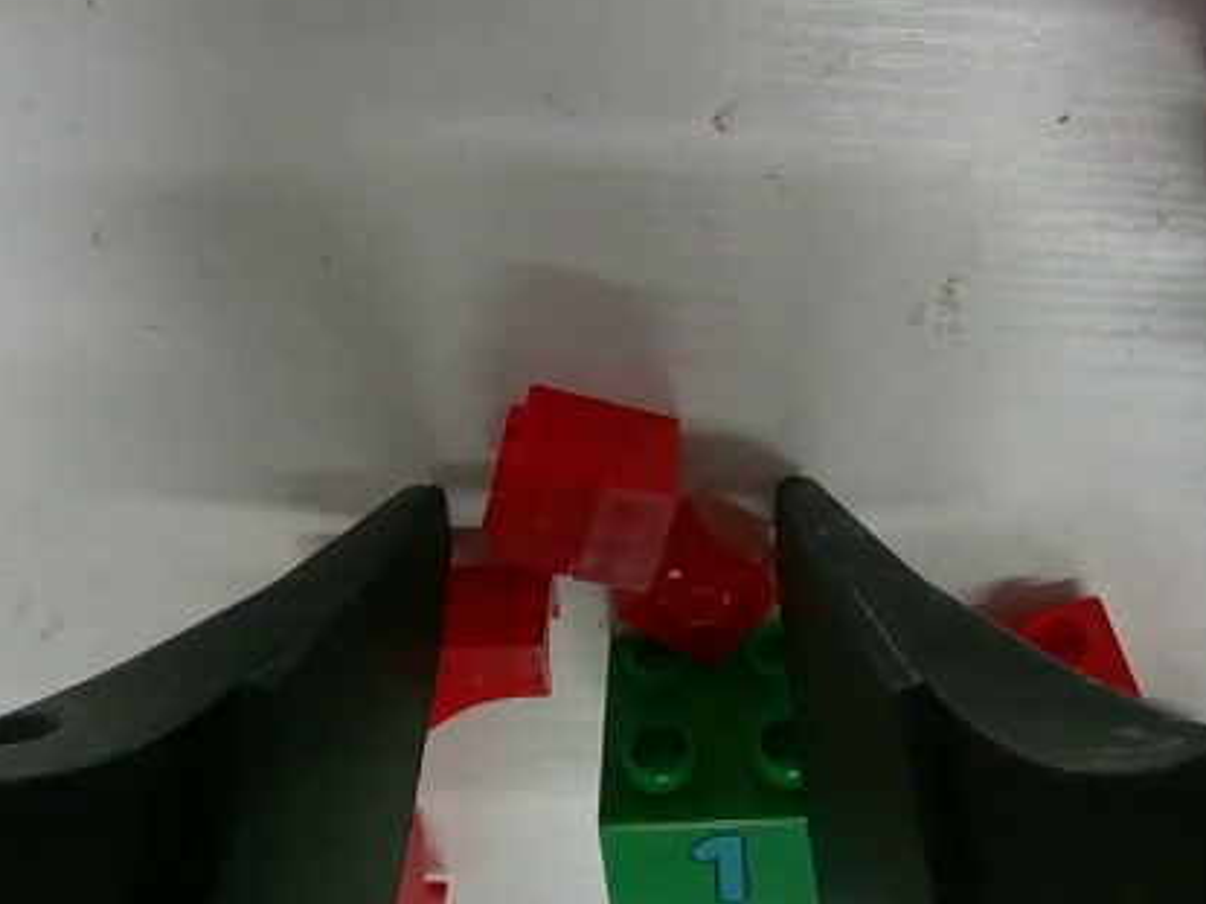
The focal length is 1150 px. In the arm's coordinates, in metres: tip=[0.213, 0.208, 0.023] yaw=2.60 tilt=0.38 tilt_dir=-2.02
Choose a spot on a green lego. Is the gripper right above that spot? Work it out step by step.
Green lego: at (698, 763)
Going straight down, the gripper lands at: (610, 505)
Gap right in the image ≈ 0.011 m
Gap up in the image ≈ -0.025 m
Image right, in the arm's axes = (cos(yaw), sin(yaw)) = (cos(2.60), sin(2.60)) = (-0.857, 0.516)
Image up, in the arm's axes = (-sin(yaw), cos(yaw)) = (-0.516, -0.857)
Move = gap right × image right + gap up × image up = 0.011 × (-0.857, 0.516) + (-0.025) × (-0.516, -0.857) = (0.003, 0.027) m
Target = tip + move = (0.213, 0.208) + (0.003, 0.027) = (0.216, 0.235) m
Distance to move = √(0.003² + 0.027²) = 0.027 m
Lined up (within 0.02 m)? 0.027 ≥ 0.02, so no
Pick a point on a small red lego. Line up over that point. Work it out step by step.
Small red lego: at (713, 588)
Going straight down, the gripper lands at: (610, 505)
Gap right in the image ≈ 0.014 m
Gap up in the image ≈ -0.009 m
Image right, in the arm's axes = (cos(yaw), sin(yaw)) = (cos(2.60), sin(2.60)) = (-0.857, 0.516)
Image up, in the arm's axes = (-sin(yaw), cos(yaw)) = (-0.516, -0.857)
Move = gap right × image right + gap up × image up = 0.014 × (-0.857, 0.516) + (-0.009) × (-0.516, -0.857) = (-0.007, 0.015) m
Target = tip + move = (0.213, 0.208) + (-0.007, 0.015) = (0.206, 0.223) m
Distance to move = √((-0.007)² + 0.015²) = 0.017 m
Already lined up (within 0.02 m)? 0.017 < 0.02, so yes
